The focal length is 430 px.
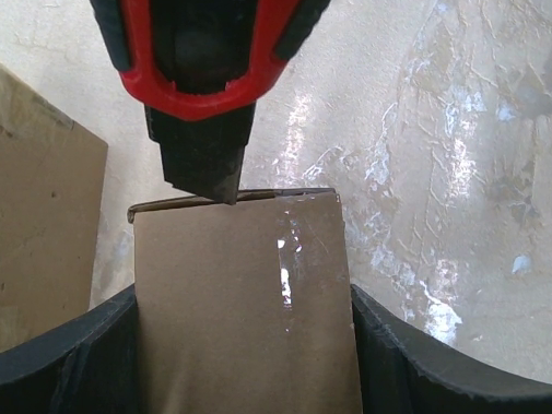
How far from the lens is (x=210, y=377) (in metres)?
0.108

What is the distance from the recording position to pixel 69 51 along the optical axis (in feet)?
0.840

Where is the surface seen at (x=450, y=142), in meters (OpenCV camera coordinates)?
(0.089, -0.033, 0.219)

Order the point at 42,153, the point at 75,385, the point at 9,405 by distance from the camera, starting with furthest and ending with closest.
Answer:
1. the point at 42,153
2. the point at 75,385
3. the point at 9,405

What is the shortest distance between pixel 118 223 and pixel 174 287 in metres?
0.132

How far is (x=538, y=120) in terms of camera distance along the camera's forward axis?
216 millimetres

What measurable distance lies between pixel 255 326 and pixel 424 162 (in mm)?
145

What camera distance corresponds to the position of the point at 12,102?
0.542ft

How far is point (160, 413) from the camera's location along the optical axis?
0.108 m

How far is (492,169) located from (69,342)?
203 mm

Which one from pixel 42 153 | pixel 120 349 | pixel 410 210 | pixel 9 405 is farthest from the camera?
pixel 410 210

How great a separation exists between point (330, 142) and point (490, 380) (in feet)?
0.550

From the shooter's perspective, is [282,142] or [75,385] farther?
[282,142]

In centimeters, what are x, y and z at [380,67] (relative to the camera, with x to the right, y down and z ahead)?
(5.6, -7.5, 23.1)

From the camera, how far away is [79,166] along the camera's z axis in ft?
0.702

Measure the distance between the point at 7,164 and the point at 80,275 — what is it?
0.074m

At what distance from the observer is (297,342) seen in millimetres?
109

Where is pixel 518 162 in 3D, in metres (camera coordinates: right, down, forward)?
(0.121, -0.022, 0.213)

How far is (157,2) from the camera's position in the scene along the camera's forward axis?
62 mm

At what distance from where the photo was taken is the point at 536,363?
19.4 centimetres

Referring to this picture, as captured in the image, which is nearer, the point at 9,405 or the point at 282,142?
the point at 9,405

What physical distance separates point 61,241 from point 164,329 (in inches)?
4.56

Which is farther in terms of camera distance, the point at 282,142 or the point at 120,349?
the point at 282,142
